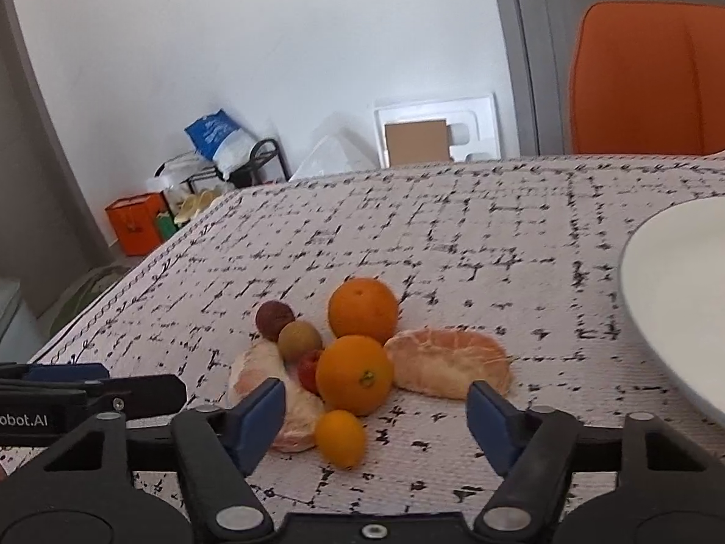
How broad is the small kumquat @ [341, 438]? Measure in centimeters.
2.4 centimeters
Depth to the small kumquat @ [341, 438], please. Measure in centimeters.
19.3 centimeters
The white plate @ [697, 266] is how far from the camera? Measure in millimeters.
223 millimeters
